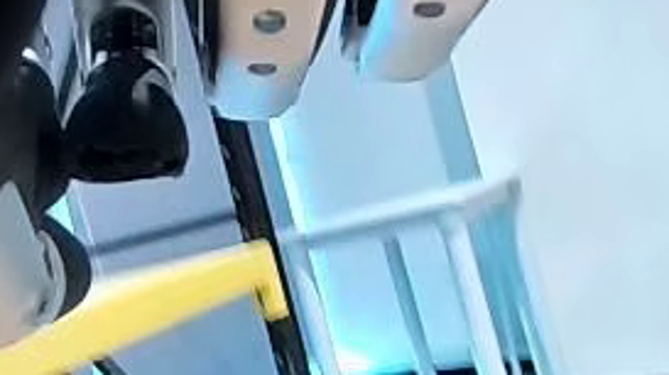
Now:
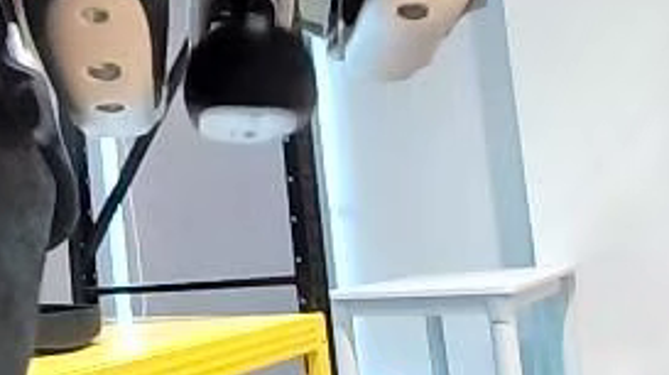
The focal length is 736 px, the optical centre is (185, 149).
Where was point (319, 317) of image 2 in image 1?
[265, 247]
